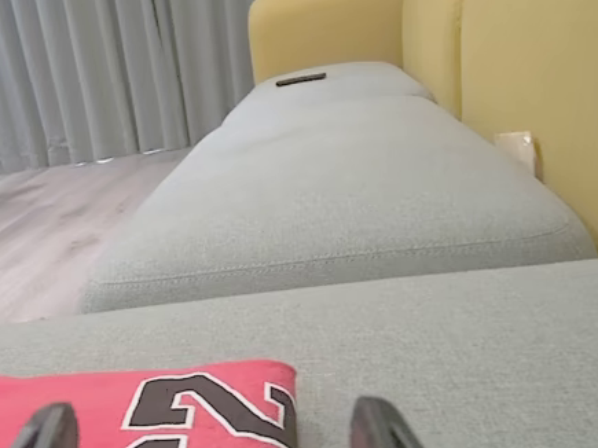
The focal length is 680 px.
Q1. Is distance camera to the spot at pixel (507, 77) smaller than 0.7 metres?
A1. No.

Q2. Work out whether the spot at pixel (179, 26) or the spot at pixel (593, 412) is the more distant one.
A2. The spot at pixel (179, 26).

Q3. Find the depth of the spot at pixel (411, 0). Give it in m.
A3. 2.56 metres.

